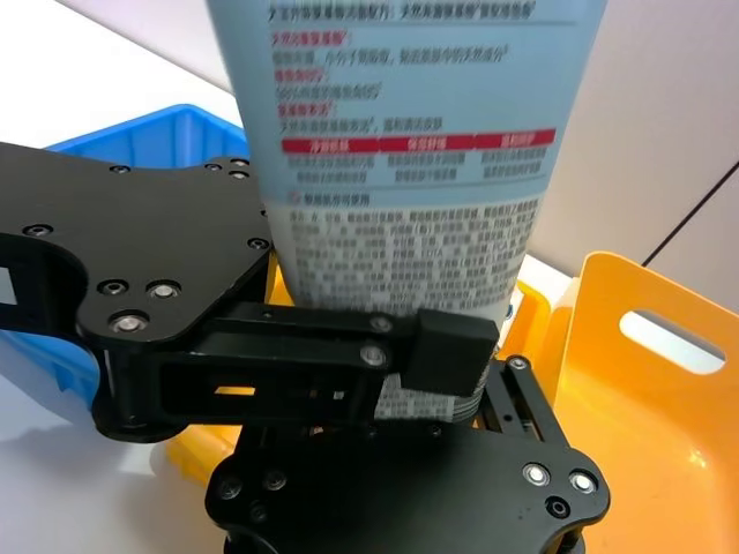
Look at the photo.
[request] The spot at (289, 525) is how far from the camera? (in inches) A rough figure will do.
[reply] 3in.
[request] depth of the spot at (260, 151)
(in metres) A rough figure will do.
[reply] 0.07m.
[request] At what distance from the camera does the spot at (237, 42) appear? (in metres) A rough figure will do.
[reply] 0.06m.
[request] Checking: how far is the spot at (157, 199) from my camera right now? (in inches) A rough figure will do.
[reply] 5in.
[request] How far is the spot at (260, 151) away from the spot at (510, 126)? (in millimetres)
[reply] 39mm.
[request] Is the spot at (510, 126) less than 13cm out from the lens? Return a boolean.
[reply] True
